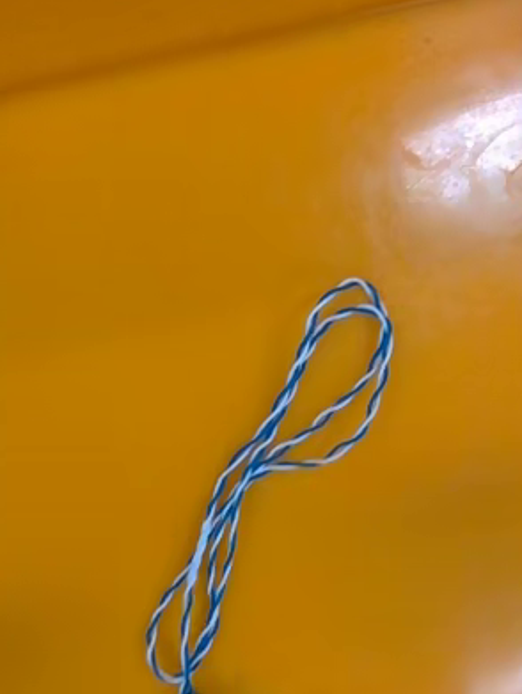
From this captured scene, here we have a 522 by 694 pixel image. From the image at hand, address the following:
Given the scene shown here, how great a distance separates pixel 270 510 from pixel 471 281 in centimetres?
8.9

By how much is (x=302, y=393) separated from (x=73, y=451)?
70 millimetres

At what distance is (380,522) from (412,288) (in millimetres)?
72

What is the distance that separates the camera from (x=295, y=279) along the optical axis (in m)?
0.21

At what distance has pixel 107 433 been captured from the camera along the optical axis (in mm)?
204

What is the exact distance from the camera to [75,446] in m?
0.20

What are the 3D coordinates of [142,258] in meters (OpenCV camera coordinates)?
(-0.034, -0.025, 0.200)

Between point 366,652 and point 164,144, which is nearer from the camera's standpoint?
point 164,144

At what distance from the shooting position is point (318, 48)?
0.20 m

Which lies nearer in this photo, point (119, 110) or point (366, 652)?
point (119, 110)

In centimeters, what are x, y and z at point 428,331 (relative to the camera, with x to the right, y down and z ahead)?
(4.9, -0.4, 21.2)

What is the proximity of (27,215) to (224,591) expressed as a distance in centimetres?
12.7

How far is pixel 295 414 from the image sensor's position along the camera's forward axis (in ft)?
0.69

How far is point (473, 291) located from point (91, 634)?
15.6 cm

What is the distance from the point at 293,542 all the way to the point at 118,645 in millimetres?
65

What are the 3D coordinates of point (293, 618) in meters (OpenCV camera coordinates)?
(0.011, 0.086, 0.217)

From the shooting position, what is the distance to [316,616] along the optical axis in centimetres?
21.8

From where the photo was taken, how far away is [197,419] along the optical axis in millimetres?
207

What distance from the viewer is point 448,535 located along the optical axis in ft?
0.72

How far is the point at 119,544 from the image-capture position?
0.21 meters
